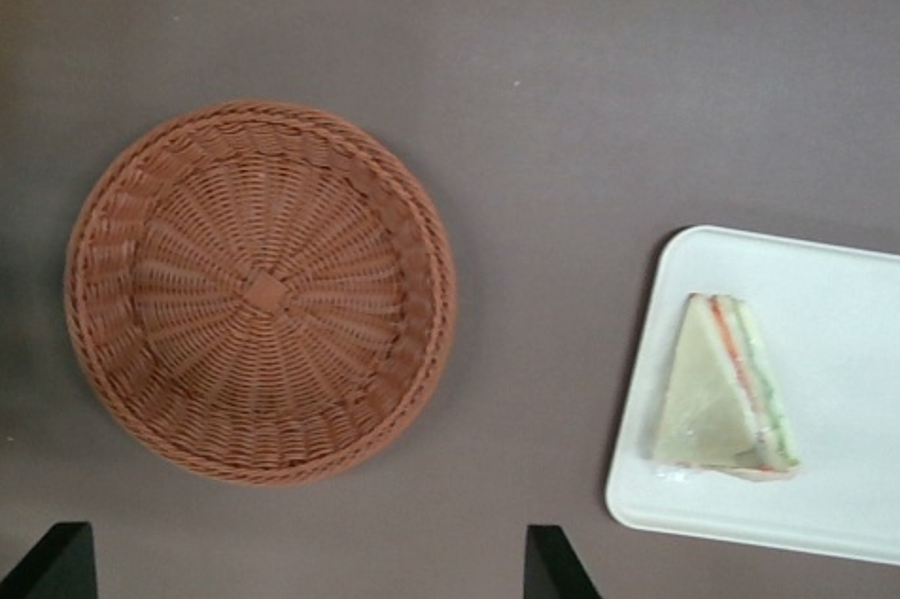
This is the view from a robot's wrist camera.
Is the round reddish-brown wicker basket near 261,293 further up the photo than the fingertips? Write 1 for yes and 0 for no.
1
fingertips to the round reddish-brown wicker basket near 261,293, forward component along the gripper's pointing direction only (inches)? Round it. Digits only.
17
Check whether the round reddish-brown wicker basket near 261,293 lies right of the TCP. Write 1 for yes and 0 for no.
0
